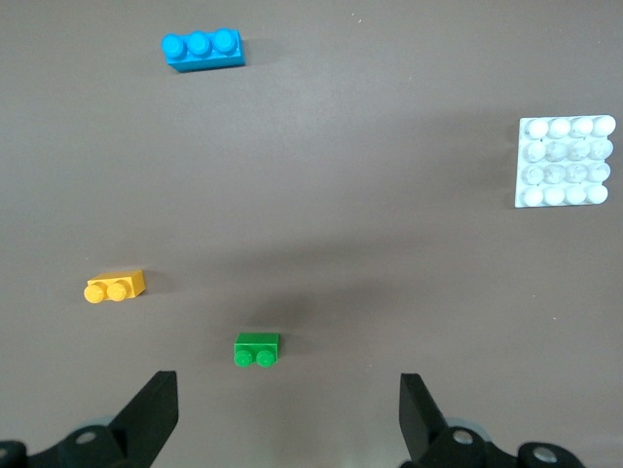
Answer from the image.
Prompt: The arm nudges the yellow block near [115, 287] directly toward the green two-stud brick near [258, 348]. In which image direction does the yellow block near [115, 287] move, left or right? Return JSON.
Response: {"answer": "right"}

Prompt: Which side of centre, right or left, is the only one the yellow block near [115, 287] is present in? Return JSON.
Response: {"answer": "left"}

